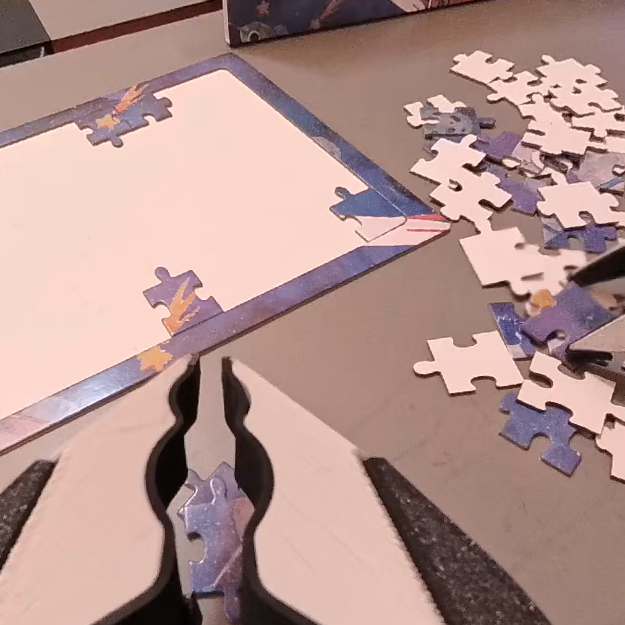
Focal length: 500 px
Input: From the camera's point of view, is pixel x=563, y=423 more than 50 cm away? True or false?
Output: false
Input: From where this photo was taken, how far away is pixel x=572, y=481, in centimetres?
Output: 19.4 cm
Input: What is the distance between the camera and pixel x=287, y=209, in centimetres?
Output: 28.0 cm
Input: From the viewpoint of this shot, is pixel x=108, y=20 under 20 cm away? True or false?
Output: false
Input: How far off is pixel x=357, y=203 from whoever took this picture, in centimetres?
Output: 28.6 cm
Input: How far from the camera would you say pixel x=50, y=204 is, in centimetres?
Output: 26.8 cm
